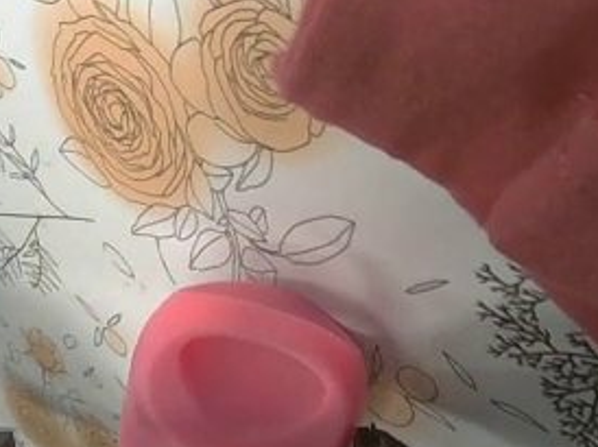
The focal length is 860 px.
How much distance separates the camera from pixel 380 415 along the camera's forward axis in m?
0.169

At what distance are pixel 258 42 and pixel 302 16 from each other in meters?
0.040

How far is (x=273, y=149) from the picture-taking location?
0.491 feet

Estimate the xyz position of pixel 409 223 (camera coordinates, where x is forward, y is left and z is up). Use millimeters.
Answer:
(139, -17, 0)

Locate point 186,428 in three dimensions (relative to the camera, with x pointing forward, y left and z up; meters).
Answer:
(0.143, 0.019, -0.035)

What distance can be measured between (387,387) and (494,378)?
0.97 inches

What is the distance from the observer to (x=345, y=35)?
10.0 cm

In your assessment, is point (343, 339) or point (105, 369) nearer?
point (343, 339)

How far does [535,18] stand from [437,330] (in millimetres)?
68

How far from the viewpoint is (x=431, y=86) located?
4.02 inches

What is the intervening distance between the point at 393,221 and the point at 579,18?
56 millimetres

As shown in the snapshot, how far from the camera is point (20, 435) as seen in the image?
0.320 m

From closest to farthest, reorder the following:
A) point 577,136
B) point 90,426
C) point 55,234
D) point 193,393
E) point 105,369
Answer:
1. point 577,136
2. point 193,393
3. point 55,234
4. point 105,369
5. point 90,426

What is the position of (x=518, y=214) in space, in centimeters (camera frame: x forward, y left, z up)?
(10.6, -2.5, 0.1)

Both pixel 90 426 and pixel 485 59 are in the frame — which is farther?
pixel 90 426

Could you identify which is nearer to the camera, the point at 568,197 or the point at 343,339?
the point at 568,197

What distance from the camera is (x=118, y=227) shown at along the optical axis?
0.194 m

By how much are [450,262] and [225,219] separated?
0.049m

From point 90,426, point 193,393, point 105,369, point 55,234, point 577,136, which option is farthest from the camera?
point 90,426

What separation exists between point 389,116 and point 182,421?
66mm

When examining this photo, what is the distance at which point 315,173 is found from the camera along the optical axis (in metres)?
0.146

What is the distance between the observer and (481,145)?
0.350 feet

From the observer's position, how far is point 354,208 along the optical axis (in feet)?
0.476
